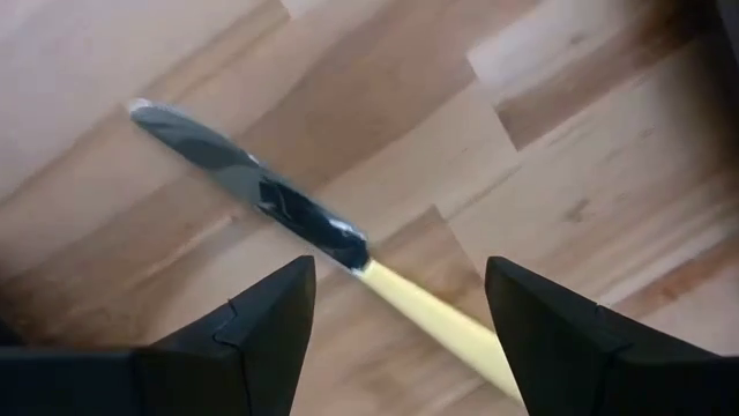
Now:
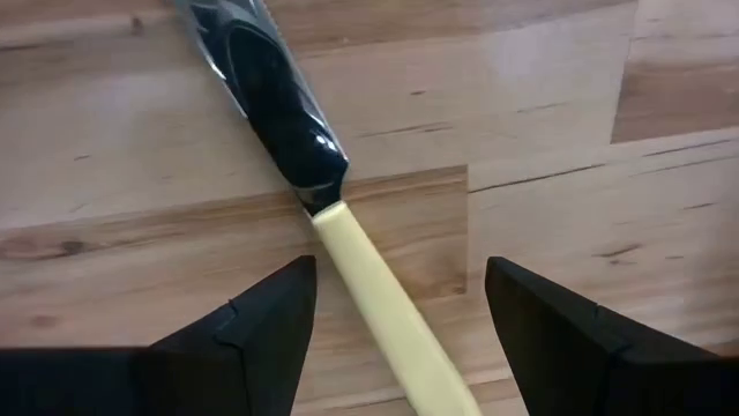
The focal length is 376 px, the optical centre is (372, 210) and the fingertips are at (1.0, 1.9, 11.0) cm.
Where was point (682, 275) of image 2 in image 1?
[636, 207]
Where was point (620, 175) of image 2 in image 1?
[541, 164]
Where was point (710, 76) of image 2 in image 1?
[552, 87]
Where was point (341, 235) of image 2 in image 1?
[383, 282]
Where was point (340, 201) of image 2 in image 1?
[370, 261]
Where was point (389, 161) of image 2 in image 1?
[389, 224]
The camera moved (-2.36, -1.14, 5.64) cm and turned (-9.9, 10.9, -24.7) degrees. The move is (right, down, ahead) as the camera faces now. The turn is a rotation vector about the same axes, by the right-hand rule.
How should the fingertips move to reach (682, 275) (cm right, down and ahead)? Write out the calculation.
Same point in image 1: (636, 207)
Lens distortion: small
With the camera's turn undone = (636, 207) rotated by (9.9, -10.9, 24.7) degrees = (534, 232)
Shift in x = 534 - 682 = -148 px
Pixels from centre = 534 - 372 = 162 px
Depth = (focal length * move right - pixels from centre * move ahead) / shift = (376 * (-2.36) - 162 * 5.64) / (-148) = (-887.36 - 913.68) / (-148) = -1801.04 / (-148) = 12.2 cm
Right of the camera = (x - centre x) * depth / focal length = (682 - 372) * 12.2 / 376 = 10.1 cm
Down from the camera = (y - centre y) * depth / focal length = (275 - 210) * 12.2 / 376 = 2.1 cm
From the fingertips = (right, down, depth) - fingertips = (10.1, 2.1, 12.2) - (1.0, 1.9, 11.0) = (9.1, 0.2, 1.2) cm
Would the fingertips close on that exact spot? no
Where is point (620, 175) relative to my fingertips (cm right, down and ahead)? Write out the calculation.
Same point in image 1: (541, 164)
Lens distortion: small
With the camera's turn undone = (541, 164) rotated by (9.9, -10.9, 24.7) degrees = (482, 161)
Shift in x = 482 - 620 = -138 px
Pixels from centre = 482 - 372 = 110 px
Depth = (focal length * move right - pixels from centre * move ahead) / shift = (376 * (-2.36) - 110 * 5.64) / (-138) = (-887.36 - 620.4) / (-138) = -1507.76 / (-138) = 10.9 cm
Right of the camera = (x - centre x) * depth / focal length = (620 - 372) * 10.9 / 376 = 7.2 cm
Down from the camera = (y - centre y) * depth / focal length = (175 - 210) * 10.9 / 376 = -1.0 cm
From the fingertips = (right, down, depth) - fingertips = (7.2, -1.0, 10.9) - (1.0, 1.9, 11.0) = (6.2, -2.9, -0.1) cm
Would the fingertips close on that exact spot? no
